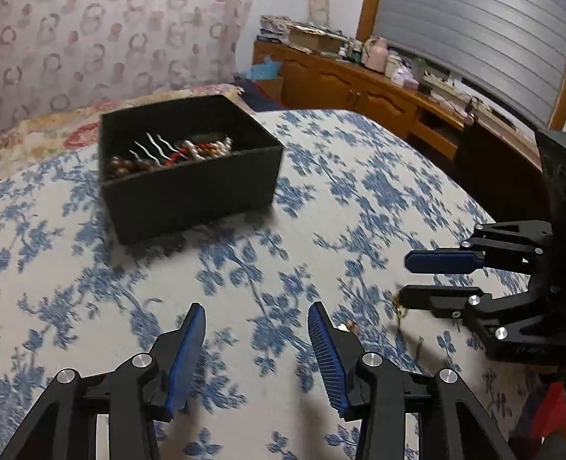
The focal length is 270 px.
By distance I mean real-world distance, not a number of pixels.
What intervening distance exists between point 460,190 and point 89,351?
0.463 m

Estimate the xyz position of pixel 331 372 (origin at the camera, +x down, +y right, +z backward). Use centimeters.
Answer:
(4.8, 1.8, -8.2)

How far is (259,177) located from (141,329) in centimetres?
13.0

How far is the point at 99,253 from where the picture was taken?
0.518 feet

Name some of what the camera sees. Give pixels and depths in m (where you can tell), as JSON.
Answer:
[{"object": "blue-flowered tablecloth", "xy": [302, 229], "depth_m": 0.212}, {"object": "small copper ring", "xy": [347, 328]}, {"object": "black open box", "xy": [189, 203], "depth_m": 0.174}, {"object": "cluttered wooden sideboard", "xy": [367, 90], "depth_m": 1.303}]

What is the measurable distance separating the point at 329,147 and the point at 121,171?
24.2 centimetres

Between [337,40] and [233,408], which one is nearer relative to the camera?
[233,408]

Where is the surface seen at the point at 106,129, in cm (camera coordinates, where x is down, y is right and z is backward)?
(-9.6, -16.0, -19.6)

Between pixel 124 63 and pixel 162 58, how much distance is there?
29.1 centimetres

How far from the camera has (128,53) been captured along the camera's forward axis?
135.3 centimetres

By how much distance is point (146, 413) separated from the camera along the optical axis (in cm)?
5.1

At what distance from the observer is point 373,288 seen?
184 mm

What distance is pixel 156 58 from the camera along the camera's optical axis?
1.509 metres

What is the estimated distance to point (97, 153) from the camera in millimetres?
241

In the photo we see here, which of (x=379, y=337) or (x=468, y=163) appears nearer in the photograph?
(x=379, y=337)

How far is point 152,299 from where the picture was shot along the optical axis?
0.478ft

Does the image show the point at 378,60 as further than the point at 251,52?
No

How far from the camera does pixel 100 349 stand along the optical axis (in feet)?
0.376
